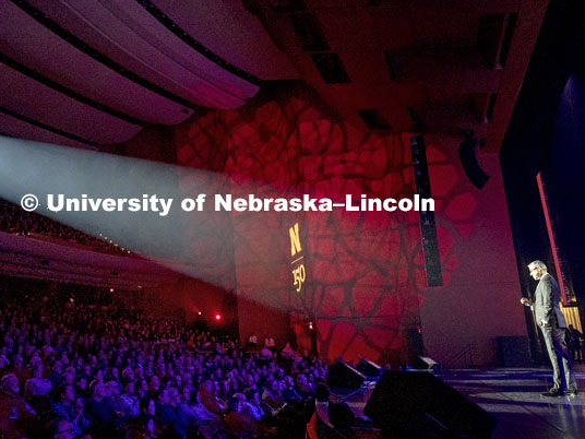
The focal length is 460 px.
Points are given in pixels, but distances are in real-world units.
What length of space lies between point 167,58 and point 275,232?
6907mm

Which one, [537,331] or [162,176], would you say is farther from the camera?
[162,176]

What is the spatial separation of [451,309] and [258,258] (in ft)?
24.8

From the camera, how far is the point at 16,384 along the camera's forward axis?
17.5ft

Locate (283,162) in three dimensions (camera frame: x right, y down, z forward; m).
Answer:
(-0.37, -1.96, 15.87)

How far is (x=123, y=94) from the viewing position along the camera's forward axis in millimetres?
16398

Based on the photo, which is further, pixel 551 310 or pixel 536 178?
pixel 536 178

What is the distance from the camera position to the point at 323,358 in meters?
13.1

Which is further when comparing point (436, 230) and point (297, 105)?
point (297, 105)

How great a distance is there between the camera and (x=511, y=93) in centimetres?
779

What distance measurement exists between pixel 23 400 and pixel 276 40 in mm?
5845

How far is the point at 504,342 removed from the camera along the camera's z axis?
10.6 m

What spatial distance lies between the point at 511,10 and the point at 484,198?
639 centimetres

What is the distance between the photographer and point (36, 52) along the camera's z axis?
13310mm

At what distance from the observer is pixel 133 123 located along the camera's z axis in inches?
758

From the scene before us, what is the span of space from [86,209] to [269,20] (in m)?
17.9

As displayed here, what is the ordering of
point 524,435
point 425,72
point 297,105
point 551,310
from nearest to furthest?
point 524,435
point 551,310
point 425,72
point 297,105

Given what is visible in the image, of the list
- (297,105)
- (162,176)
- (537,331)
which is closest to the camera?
(537,331)

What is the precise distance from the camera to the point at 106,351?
997 centimetres

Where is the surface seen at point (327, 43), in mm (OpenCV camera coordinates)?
(491, -2574, 6836)

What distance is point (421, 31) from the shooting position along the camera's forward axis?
268 inches

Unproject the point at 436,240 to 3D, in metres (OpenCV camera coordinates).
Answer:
(3.35, 0.50, 11.73)

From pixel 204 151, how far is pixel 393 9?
13486 mm
